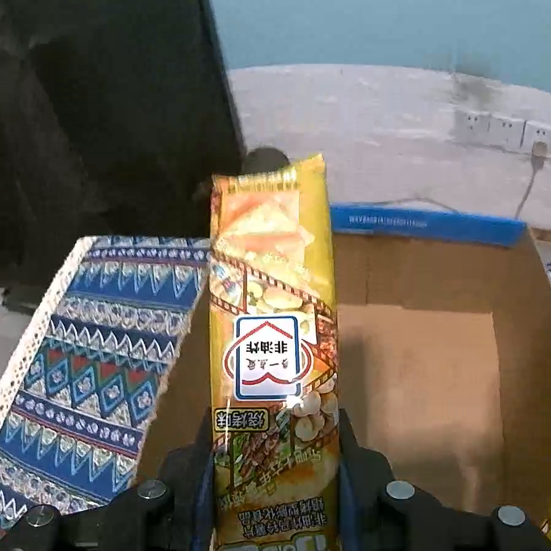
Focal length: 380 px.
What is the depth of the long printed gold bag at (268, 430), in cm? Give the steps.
True span ≈ 3.1 cm
Edge pixels: (213, 431), (337, 430)
Apparent span = √((337 − 213)² + (431 − 430)²) = 124 px
Depth = focal length × true span / apparent span = 380 × 3.1 / 124 = 9.5 cm
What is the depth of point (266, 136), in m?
0.84
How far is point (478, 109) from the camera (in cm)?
63.5
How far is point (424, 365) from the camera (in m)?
0.30
